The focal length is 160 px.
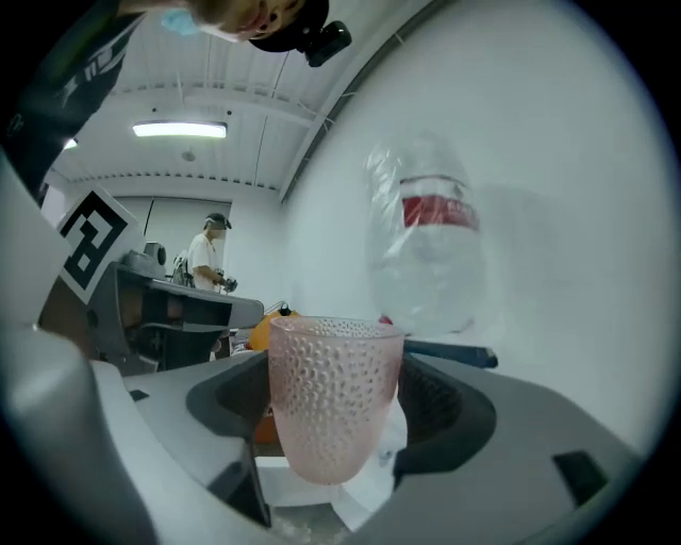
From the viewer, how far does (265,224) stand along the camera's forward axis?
103.43 inches

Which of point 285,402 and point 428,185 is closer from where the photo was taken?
point 285,402

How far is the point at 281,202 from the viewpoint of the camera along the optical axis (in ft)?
9.070

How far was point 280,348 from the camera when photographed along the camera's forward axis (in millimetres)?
67

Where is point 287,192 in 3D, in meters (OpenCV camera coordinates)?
(-0.902, -1.403, 2.538)

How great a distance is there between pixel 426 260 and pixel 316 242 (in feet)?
3.894

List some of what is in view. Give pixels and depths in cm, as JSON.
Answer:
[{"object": "pink dimpled cup", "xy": [331, 396], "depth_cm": 5.9}]

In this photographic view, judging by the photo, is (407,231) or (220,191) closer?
(407,231)

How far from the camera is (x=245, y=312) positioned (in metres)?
0.138

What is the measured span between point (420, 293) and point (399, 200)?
17.7 cm

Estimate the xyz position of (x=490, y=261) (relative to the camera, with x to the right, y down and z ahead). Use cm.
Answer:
(38.3, -3.1, 32.4)

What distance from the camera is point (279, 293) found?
2612 millimetres

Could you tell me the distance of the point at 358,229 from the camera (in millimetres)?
879

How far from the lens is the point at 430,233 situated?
25.2 centimetres

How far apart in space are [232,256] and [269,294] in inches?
35.45

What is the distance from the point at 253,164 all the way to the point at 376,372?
9.630ft

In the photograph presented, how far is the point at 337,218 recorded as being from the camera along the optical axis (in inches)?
42.54

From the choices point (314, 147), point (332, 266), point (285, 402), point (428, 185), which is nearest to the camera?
point (285, 402)
